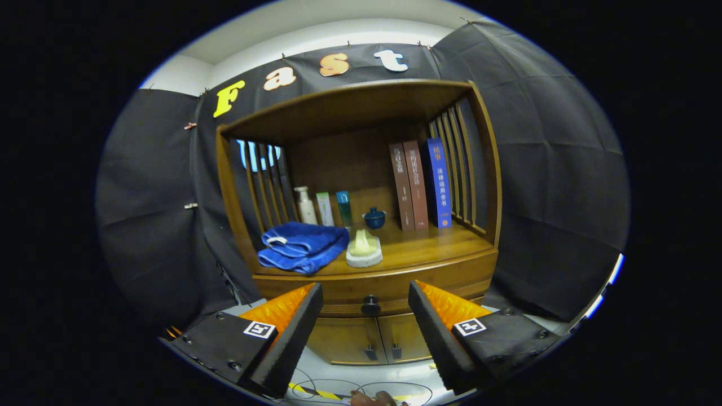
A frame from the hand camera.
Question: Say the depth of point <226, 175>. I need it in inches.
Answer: 12.0 in

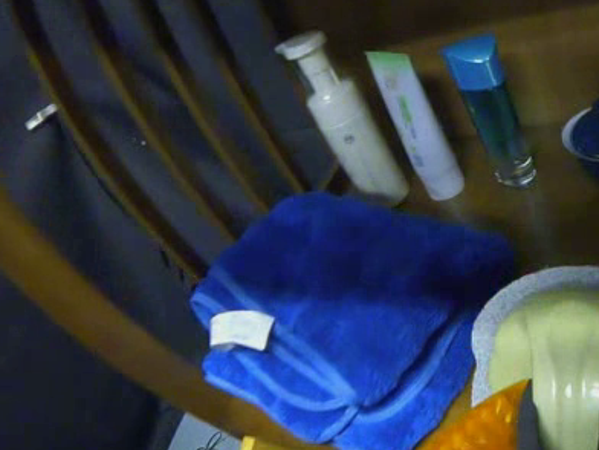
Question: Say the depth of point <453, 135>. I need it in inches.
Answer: 18.1 in

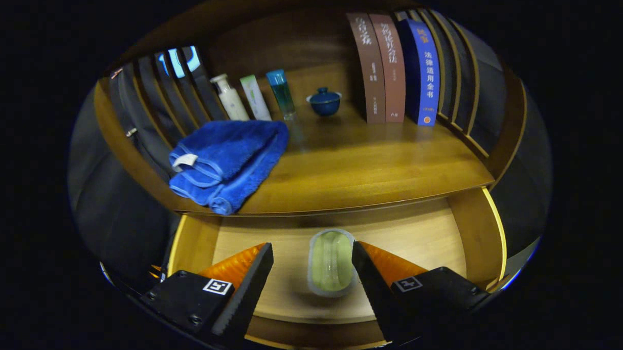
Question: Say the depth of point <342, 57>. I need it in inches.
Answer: 11.8 in

